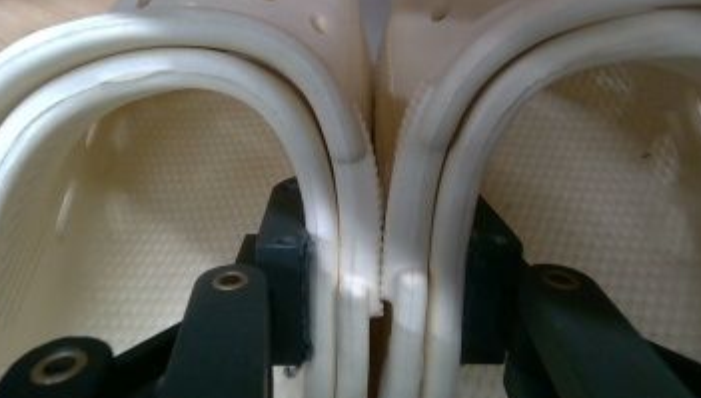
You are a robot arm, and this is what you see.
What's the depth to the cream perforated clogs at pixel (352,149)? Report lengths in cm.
Somewhere near 8.2 cm.
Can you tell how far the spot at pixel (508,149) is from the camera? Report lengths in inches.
Around 6.4 in.
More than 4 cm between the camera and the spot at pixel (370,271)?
Yep.
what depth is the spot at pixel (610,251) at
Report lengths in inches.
Estimated at 5.5 in.
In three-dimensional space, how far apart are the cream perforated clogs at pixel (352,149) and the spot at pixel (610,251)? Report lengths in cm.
About 10.4 cm.
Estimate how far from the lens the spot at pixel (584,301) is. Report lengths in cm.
It's about 7.1 cm away.
